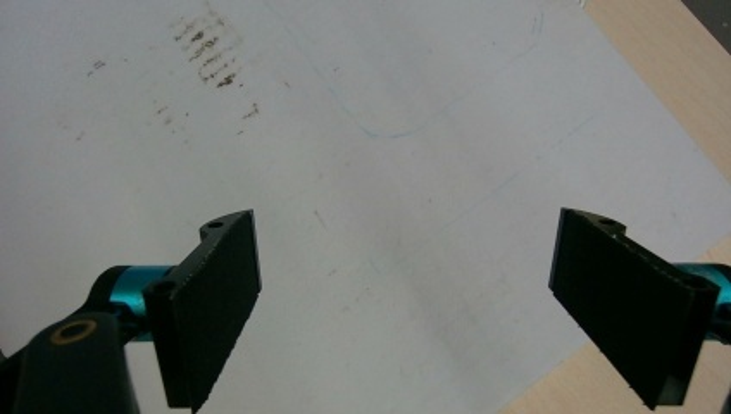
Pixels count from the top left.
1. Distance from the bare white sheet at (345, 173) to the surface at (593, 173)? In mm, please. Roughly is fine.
Approximately 187 millimeters.
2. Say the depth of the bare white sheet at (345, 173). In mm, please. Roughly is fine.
Approximately 280 millimeters.
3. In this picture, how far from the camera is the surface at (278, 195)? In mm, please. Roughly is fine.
Approximately 278 millimeters.
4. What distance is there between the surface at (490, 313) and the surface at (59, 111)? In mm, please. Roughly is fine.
Approximately 360 millimeters.
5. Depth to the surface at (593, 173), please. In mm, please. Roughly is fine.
Approximately 281 millimeters.
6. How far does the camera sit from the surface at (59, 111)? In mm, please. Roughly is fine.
Approximately 289 millimeters.
